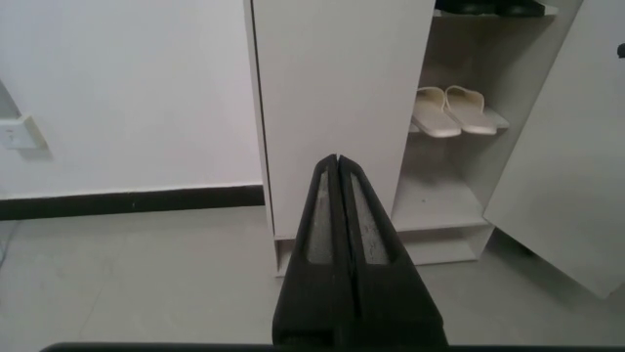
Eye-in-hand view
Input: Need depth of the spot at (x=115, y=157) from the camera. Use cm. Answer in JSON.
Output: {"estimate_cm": 79.2}
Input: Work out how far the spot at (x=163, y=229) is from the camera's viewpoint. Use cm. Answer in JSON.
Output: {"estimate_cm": 84.9}
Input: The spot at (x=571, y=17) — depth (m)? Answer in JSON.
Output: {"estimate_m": 0.472}
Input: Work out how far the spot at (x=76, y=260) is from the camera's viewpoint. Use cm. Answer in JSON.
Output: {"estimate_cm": 78.1}
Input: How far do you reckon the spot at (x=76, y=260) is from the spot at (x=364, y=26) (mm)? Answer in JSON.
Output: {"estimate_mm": 837}
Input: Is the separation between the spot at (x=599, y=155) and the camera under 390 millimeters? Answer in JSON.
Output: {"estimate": false}
